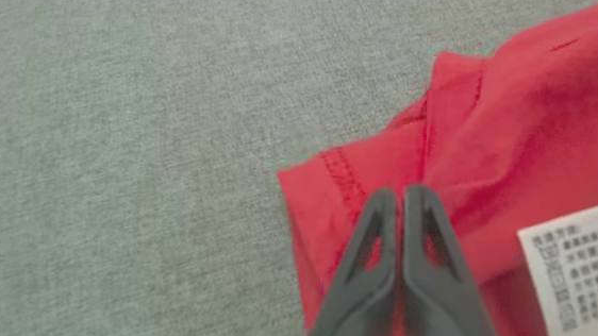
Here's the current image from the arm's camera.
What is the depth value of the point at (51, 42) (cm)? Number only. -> 20.8
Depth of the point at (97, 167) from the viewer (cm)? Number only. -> 16.5
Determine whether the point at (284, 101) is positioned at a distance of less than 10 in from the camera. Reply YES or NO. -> YES
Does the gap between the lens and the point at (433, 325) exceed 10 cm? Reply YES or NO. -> NO
